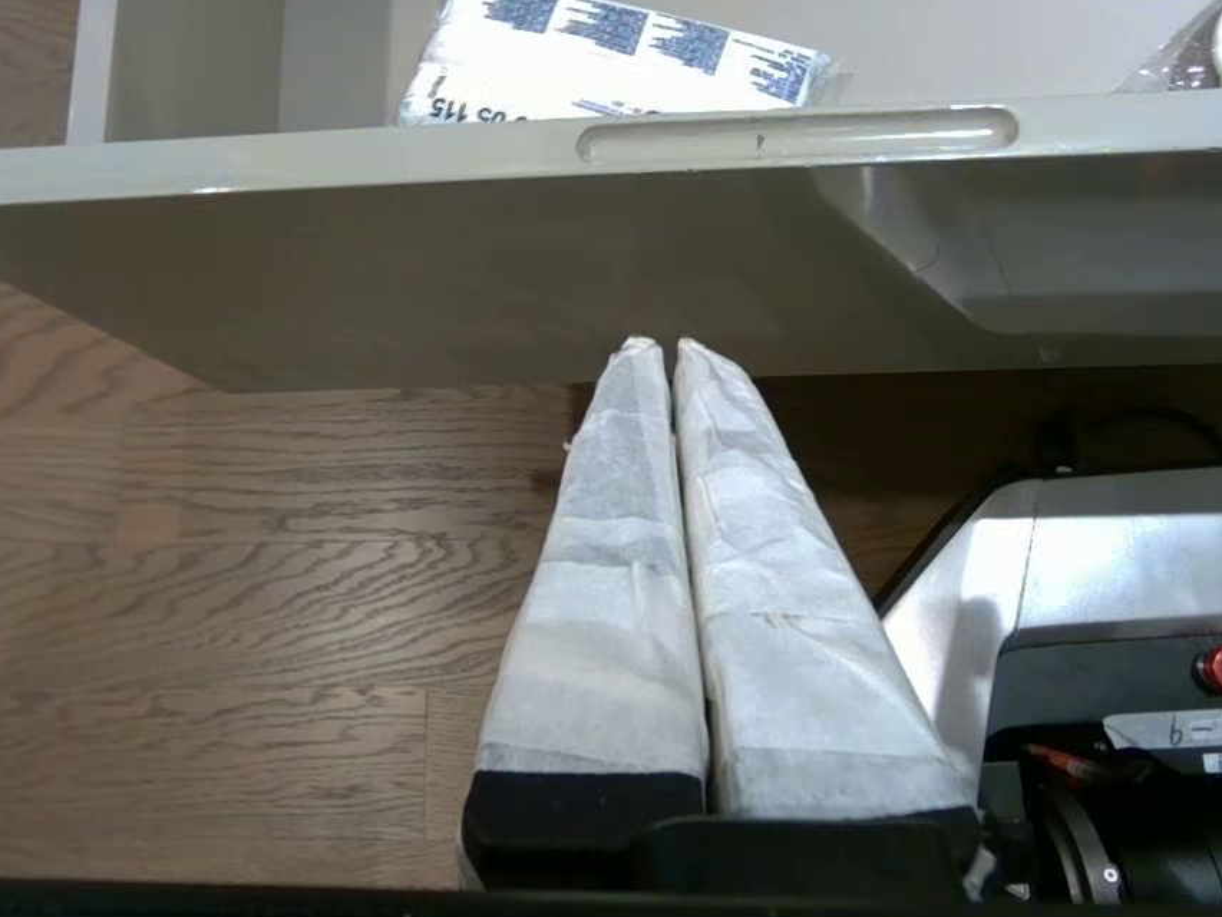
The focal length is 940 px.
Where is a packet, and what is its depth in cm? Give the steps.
Pixel: (607, 43)
Opposite edges: (423, 49), (774, 40)
Apparent size = sqrt((774 - 423)^2 + (49 - 40)^2) = 351 px
Actual size ≈ 17.8 cm
Distance from the camera = focal length * actual size / apparent size = 940 * 17.8 / 351 = 47.7 cm
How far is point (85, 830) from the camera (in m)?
0.840
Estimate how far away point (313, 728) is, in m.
0.842
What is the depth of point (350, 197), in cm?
28.1
